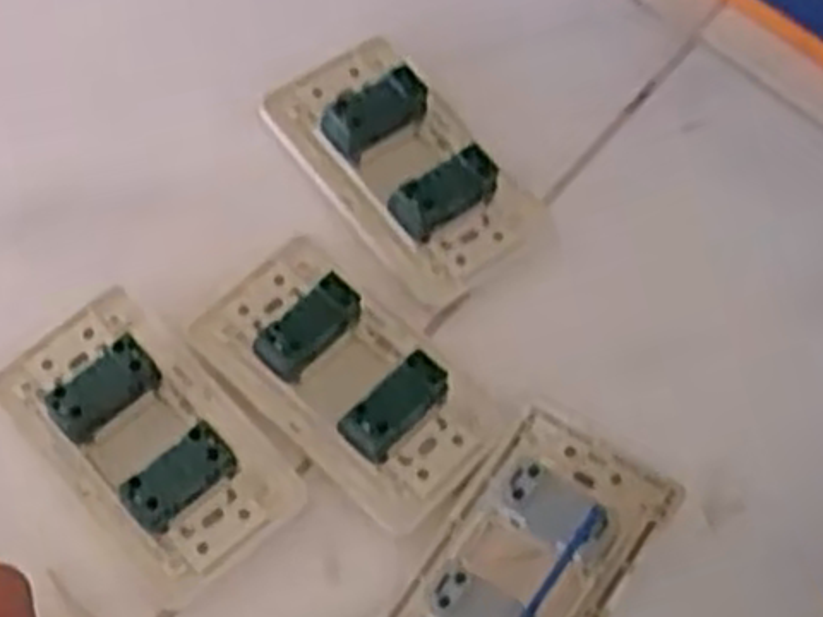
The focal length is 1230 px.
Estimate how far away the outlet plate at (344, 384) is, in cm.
48.1
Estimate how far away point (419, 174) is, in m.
0.499
